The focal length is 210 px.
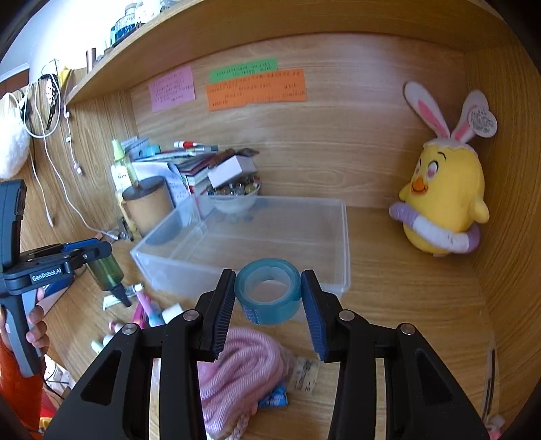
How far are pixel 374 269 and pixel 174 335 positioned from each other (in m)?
0.27

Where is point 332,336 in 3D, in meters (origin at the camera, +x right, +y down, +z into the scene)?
(0.024, 0.040, 0.065)

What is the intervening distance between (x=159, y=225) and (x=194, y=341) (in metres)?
0.25

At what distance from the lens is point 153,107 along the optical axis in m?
0.42

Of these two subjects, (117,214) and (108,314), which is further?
(117,214)

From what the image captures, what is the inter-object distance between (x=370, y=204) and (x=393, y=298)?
0.735 feet

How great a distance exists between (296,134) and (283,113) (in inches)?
1.89

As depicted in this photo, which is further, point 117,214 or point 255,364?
point 117,214

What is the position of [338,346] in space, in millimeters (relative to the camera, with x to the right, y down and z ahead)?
(25, 42, 60)

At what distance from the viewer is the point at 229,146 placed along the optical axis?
16.77 inches

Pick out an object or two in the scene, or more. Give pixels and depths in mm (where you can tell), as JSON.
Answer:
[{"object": "yellow plush chick", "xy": [440, 206], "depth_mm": 200}, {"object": "clear plastic bin", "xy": [257, 244]}, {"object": "white roll", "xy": [172, 313]}, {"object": "pink cord coil", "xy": [243, 369]}, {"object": "blue tape roll", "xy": [269, 295]}]

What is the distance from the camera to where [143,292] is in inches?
10.66

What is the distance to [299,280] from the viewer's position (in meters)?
0.11

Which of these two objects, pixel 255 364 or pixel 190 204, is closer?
pixel 255 364

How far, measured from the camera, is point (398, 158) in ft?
1.05

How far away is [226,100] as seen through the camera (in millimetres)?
368

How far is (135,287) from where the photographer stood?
263 mm

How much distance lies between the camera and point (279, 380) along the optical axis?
0.471 ft
